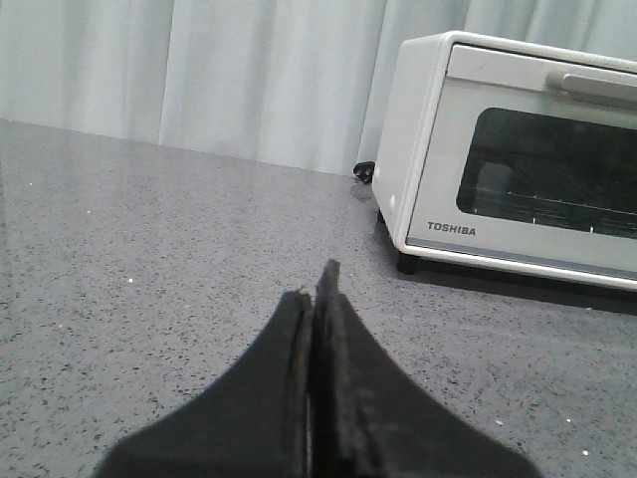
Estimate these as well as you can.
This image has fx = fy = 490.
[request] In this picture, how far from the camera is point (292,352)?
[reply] 9.0 cm
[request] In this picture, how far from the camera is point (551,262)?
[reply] 41.2 cm
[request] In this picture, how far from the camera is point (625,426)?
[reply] 27.9 cm
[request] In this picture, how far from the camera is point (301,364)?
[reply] 9.2 cm
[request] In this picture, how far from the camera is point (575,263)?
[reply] 41.5 cm
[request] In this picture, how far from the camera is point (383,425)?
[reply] 6.5 cm
